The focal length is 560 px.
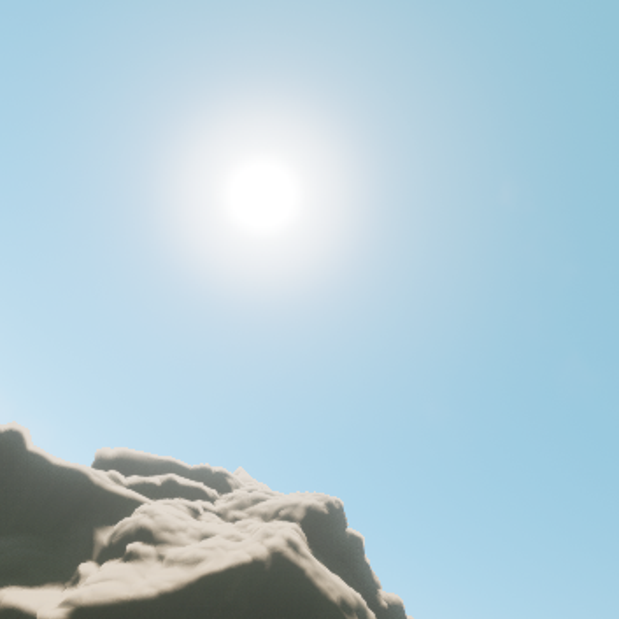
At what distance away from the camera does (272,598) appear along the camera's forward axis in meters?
38.1

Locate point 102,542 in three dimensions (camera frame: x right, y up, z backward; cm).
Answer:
(-1532, -1667, -4097)

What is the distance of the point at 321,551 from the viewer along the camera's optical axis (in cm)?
5176

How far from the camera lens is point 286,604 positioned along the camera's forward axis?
126 ft

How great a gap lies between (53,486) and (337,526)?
2727 centimetres

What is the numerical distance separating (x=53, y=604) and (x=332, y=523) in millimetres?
29385

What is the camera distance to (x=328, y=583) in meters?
41.5

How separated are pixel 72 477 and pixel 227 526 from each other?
1346 centimetres

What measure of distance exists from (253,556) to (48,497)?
18.6 metres

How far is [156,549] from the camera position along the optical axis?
1578 inches

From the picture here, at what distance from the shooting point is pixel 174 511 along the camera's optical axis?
46961mm

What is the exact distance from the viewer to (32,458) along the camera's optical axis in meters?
47.1

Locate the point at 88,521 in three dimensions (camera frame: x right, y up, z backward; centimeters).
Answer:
(-1809, -1680, -4513)

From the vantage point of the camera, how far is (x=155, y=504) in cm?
4818

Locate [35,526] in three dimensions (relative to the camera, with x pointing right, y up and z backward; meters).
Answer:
(-21.85, -16.91, -43.83)

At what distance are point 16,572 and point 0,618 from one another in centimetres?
570

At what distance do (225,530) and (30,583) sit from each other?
1489 centimetres

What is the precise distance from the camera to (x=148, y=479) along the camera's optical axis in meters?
53.0
